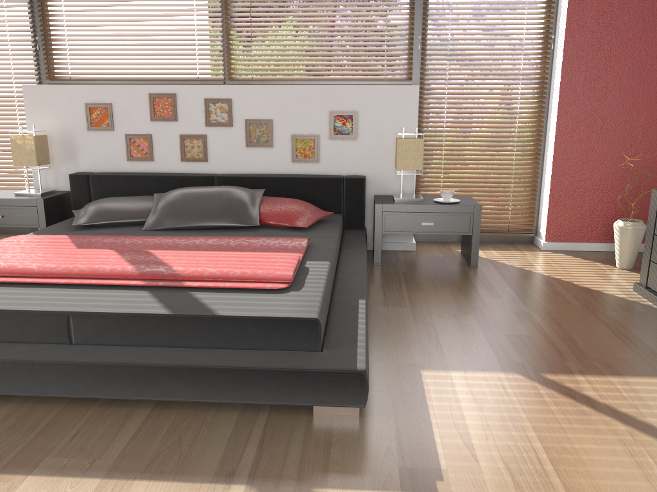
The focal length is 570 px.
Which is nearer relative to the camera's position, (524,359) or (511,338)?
(524,359)

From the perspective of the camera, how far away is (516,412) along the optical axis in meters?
2.00

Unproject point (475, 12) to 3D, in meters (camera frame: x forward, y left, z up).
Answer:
(4.14, -1.07, 1.70)

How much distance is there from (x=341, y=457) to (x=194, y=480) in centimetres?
44

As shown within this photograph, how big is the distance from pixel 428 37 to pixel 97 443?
11.7 ft

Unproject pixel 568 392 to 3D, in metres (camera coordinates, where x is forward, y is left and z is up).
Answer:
(2.14, -0.90, -0.55)

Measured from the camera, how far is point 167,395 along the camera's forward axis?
196 centimetres

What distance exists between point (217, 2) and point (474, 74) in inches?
78.9

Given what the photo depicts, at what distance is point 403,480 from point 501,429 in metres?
0.45

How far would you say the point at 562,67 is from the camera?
401 centimetres

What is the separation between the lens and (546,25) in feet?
13.6

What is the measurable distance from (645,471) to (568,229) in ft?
9.37

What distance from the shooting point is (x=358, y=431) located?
1878 millimetres

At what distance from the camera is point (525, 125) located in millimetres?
4304

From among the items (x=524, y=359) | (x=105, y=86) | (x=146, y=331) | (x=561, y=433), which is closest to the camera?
(x=561, y=433)

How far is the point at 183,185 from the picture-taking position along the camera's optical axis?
4.09 m

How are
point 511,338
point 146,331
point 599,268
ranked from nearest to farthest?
point 146,331 < point 511,338 < point 599,268

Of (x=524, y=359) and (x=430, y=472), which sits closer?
(x=430, y=472)

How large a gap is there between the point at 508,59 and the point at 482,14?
1.24ft

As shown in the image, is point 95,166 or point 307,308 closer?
point 307,308

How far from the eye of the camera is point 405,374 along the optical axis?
2.28 m

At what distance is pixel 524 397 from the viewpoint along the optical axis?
2.10m

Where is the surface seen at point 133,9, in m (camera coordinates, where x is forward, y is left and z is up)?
(4.28, 1.47, 1.78)
